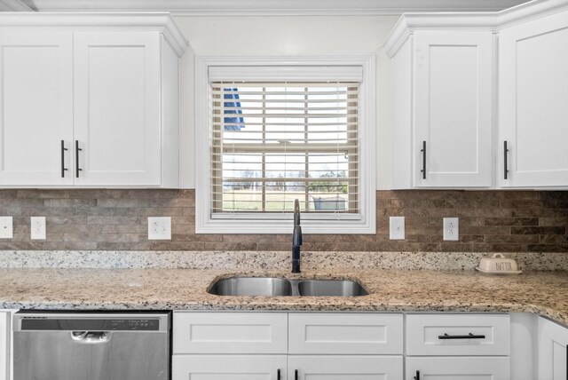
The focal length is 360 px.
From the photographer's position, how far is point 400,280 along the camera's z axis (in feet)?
6.04

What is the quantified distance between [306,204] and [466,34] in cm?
123

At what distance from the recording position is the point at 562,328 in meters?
1.33

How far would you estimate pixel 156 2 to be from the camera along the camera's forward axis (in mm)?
2121

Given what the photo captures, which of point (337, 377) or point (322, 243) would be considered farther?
point (322, 243)

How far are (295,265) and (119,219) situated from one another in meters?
1.06

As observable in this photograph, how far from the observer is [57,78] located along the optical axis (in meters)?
1.82

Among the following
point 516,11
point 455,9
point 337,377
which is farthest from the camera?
point 455,9

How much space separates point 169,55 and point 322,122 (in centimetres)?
95

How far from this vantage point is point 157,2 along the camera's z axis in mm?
2121

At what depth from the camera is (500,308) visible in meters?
1.44

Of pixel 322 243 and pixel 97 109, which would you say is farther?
pixel 322 243

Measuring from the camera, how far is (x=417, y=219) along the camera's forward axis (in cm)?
215

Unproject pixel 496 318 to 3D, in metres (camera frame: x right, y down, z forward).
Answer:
(0.85, 0.51, 1.46)

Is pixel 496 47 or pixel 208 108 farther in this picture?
pixel 208 108

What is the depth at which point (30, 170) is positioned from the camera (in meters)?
1.82

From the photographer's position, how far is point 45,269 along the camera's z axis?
2078mm

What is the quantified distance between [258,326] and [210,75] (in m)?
1.47

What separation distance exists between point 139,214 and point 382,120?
5.06 feet

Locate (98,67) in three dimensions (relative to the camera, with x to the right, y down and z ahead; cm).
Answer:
(-93, -61, 183)

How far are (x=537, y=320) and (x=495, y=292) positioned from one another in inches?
7.1

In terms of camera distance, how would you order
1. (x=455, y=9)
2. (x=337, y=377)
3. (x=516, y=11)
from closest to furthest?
(x=337, y=377) → (x=516, y=11) → (x=455, y=9)

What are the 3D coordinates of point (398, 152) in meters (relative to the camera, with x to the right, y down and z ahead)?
(0.63, -0.21, 2.02)
